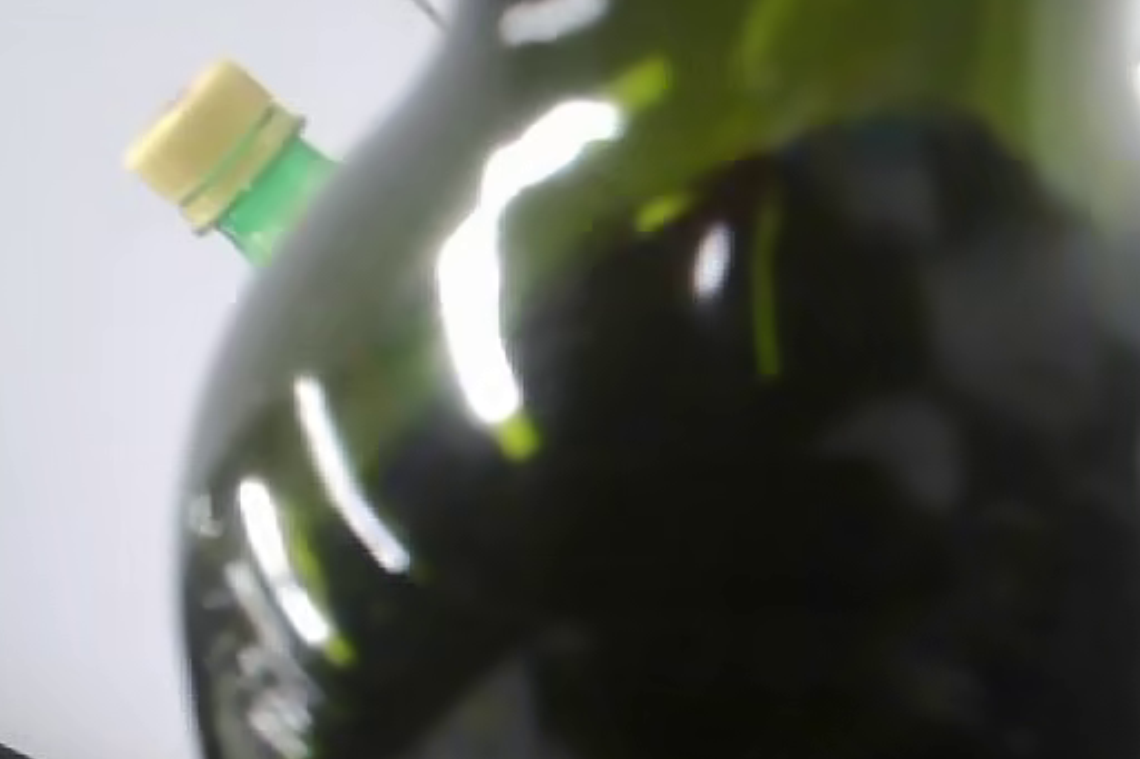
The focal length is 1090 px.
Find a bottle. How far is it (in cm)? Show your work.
Location: (225, 152)
Endpoints: (184, 218), (284, 110)
Apparent span = sqrt((284 - 184)^2 + (218 - 110)^2) = 147 px
Actual span: about 3.2 cm
Distance = focal length * actual span / apparent span = 1090 * 3.2 / 147 = 23.7 cm
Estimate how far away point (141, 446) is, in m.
0.484
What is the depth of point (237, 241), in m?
0.237
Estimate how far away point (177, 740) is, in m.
0.578
